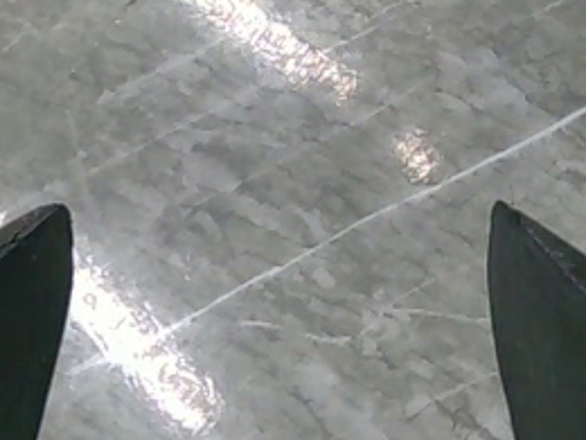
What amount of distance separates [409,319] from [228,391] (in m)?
0.079

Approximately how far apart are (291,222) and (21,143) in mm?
133

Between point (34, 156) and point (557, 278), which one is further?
point (34, 156)

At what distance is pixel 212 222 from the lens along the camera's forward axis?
1.252ft

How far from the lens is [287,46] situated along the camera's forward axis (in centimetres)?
38.6

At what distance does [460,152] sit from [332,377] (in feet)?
0.343

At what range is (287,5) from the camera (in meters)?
0.389

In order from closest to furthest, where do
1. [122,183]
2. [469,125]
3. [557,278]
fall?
[557,278]
[469,125]
[122,183]

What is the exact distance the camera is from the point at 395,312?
360mm

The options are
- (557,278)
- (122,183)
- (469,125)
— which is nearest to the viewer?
(557,278)

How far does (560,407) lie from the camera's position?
0.106 metres

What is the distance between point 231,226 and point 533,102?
136 millimetres

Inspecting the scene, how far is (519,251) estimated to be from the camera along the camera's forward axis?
0.411 feet

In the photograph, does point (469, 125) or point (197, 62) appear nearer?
point (469, 125)

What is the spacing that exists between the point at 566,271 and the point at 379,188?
0.260 m

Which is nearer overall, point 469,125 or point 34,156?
point 469,125

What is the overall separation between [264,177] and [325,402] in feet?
0.313

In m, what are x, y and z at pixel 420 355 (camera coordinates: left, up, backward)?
(-0.050, -0.052, -0.356)

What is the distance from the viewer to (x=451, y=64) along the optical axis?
0.369 m

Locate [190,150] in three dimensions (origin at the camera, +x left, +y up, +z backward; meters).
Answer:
(0.045, 0.031, -0.388)

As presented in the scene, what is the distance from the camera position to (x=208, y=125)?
38.9 centimetres

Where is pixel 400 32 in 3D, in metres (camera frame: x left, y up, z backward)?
(-0.046, 0.081, -0.376)

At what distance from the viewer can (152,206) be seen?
38.9 cm
